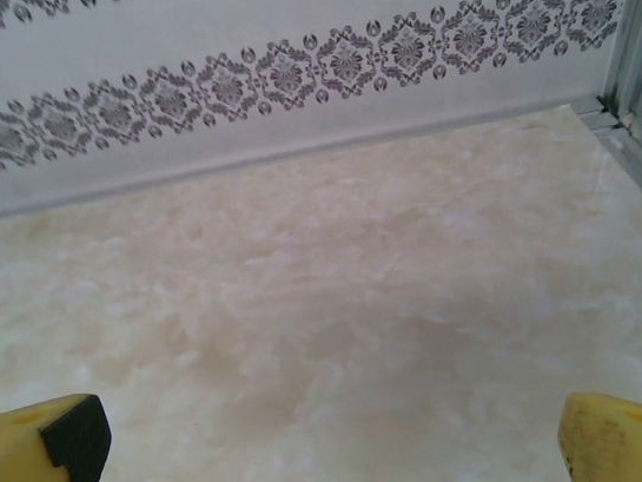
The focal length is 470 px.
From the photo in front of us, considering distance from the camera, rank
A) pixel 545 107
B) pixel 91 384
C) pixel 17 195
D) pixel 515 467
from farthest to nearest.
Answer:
pixel 17 195
pixel 545 107
pixel 91 384
pixel 515 467

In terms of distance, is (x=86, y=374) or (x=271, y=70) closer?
(x=86, y=374)

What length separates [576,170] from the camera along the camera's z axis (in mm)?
383

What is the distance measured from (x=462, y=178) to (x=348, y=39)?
0.17m

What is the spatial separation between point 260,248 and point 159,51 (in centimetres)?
21.1

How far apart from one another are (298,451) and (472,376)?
0.370 ft

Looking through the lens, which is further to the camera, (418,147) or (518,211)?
(418,147)

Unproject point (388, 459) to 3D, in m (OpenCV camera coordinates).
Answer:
(0.037, 0.121, 0.255)

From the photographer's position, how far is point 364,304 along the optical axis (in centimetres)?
33.1

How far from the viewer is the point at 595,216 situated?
344 millimetres

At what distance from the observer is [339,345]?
0.31 meters

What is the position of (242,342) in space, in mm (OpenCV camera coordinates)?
(-56, 72, 330)

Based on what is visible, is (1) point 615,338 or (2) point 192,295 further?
(2) point 192,295

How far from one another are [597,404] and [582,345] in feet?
0.74

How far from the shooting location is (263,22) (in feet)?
1.38

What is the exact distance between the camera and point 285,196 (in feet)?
1.43

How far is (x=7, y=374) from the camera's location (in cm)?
35.3

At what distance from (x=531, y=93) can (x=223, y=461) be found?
448mm

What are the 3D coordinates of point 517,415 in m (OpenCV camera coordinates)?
(0.111, 0.098, 0.256)

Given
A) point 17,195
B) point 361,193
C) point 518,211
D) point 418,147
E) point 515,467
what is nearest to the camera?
point 515,467

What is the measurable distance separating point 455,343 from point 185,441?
18.0 cm

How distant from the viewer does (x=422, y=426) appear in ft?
0.86

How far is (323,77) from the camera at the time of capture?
45.7 cm
